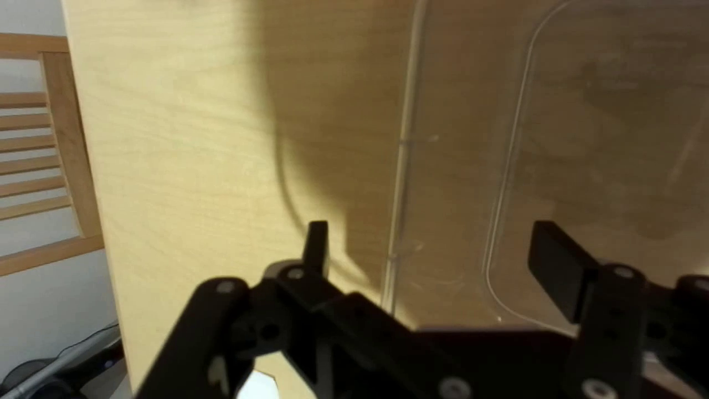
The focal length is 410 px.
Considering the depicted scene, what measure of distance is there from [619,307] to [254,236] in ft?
0.801

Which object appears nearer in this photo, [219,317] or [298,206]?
[219,317]

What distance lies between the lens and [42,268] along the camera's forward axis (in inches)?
36.56

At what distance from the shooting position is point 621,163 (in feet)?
0.547

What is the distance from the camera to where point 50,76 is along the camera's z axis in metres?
0.853

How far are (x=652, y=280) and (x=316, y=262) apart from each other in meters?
0.145

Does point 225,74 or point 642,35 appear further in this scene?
point 225,74

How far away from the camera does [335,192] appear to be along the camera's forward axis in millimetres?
248

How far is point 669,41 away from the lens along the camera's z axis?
0.489ft

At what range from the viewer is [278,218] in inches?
11.00

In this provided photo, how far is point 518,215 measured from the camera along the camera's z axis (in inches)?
7.64

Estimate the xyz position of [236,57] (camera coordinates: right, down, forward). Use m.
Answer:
(-0.079, -0.093, 0.264)

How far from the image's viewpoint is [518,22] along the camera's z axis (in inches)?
6.83

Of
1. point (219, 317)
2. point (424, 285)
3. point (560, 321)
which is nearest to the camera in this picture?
point (219, 317)

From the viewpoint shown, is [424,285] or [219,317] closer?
[219,317]

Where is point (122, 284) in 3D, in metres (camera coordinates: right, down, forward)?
(-0.248, 0.088, 0.428)

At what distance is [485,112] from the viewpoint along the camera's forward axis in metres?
0.190

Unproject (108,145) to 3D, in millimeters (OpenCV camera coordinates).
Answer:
(-229, -51, 373)

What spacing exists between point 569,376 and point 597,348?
1.2cm

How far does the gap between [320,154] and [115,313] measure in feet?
3.677

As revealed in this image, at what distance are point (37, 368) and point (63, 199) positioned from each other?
0.395m

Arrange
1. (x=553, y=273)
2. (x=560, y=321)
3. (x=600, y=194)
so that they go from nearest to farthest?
(x=553, y=273) < (x=600, y=194) < (x=560, y=321)

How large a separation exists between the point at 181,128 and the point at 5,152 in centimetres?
78.9
